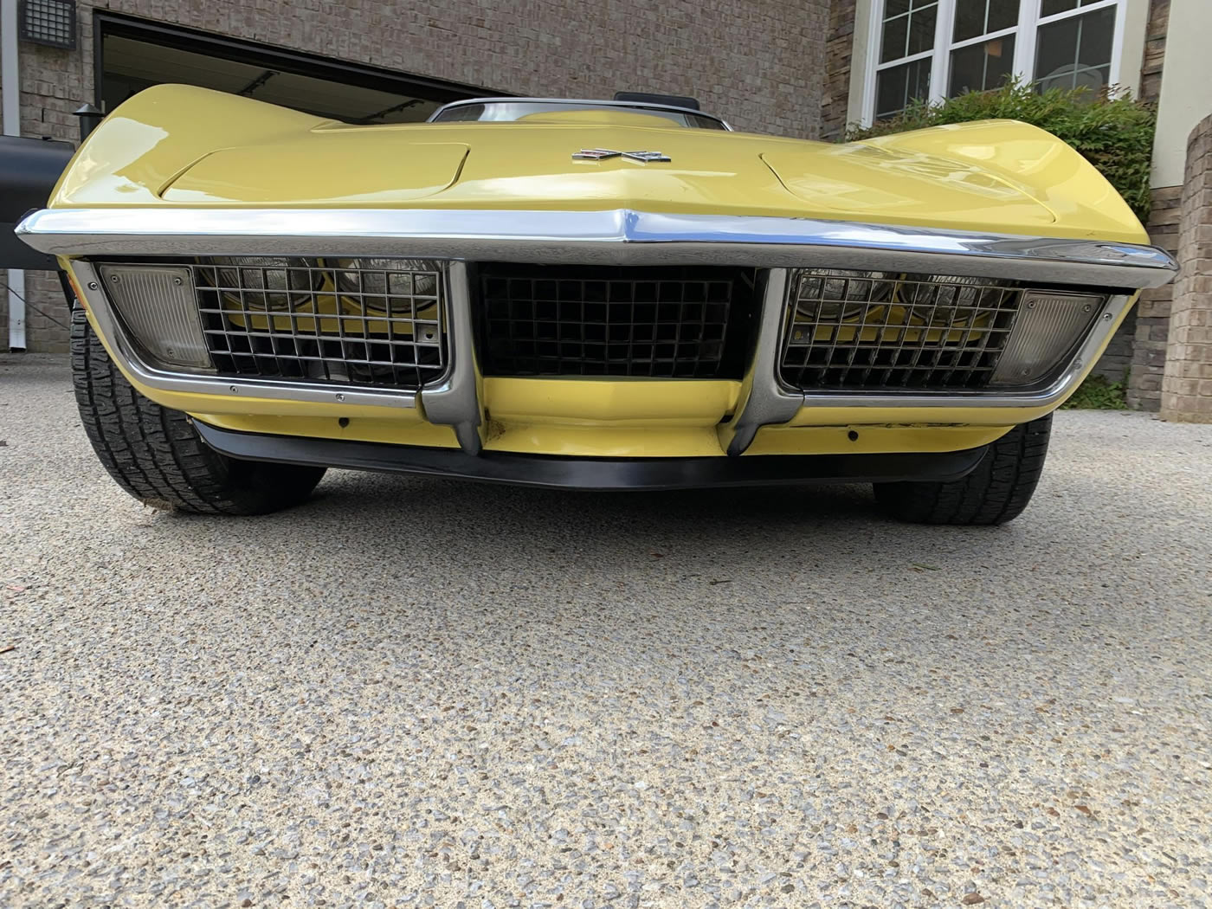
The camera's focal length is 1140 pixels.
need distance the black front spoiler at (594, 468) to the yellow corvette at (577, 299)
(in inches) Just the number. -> 10.1
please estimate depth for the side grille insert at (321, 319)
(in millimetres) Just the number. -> 1691
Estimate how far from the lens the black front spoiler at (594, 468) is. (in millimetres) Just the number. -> 1720
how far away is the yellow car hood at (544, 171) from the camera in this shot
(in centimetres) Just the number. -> 158.7
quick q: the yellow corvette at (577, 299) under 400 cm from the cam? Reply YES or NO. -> YES
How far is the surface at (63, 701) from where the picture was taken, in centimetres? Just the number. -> 142.2
